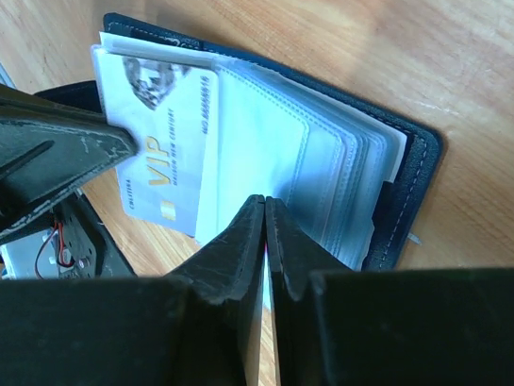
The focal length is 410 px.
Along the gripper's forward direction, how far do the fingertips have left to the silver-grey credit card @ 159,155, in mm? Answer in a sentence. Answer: The axial distance from the jaws to the silver-grey credit card @ 159,155 is 35 mm.
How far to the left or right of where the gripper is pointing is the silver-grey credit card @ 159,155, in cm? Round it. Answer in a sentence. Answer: In the left-right direction, the silver-grey credit card @ 159,155 is displaced from the claw by 4 cm to the left.
